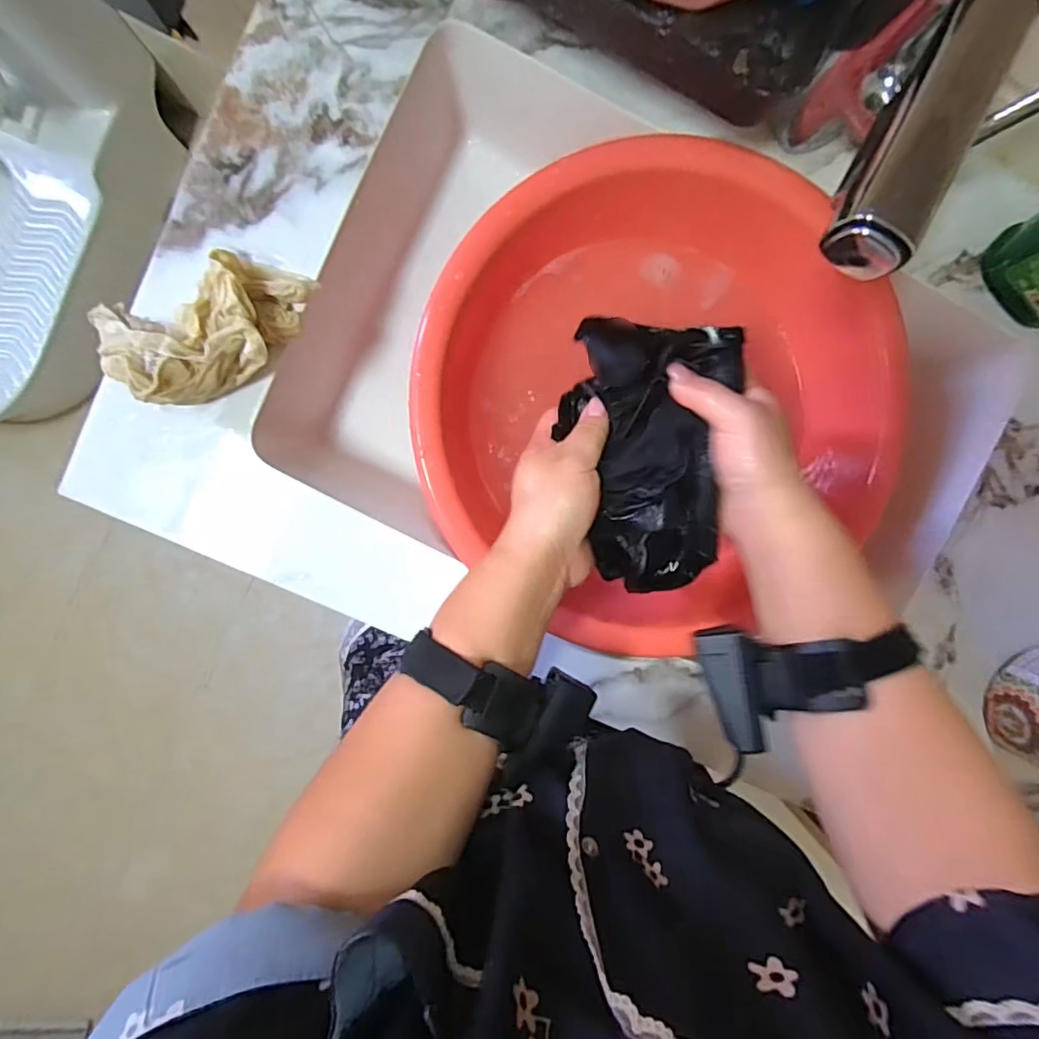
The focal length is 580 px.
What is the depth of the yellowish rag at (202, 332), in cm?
35.7
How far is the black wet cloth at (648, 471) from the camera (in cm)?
36.8
